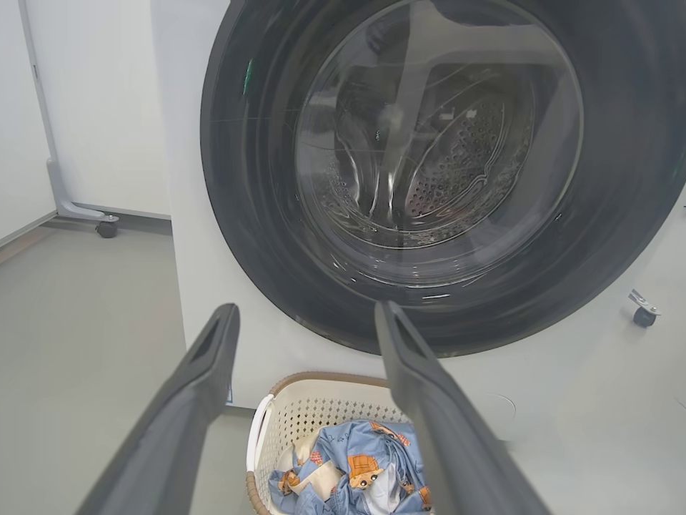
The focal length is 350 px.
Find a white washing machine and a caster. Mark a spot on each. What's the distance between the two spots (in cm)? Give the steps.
White washing machine: at (431, 149), depth ~ 38.8 cm
Caster: at (104, 227), depth ~ 103.1 cm
Offset in the image plane ~ 72.1 cm
Depth offset = 103.1 - 38.8 = 64.3 cm
Distance = sqrt(offset in the image plane**2 + depth offset**2) = sqrt(72.1**2 + 64.3**2) = 96.6 cm
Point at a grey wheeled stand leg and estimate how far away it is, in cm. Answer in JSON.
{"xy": [644, 317], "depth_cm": 87.9}
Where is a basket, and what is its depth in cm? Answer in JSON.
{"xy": [317, 399], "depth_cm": 51.0}
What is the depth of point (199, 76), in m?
0.325
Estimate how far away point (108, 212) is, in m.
1.047
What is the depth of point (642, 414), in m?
0.624
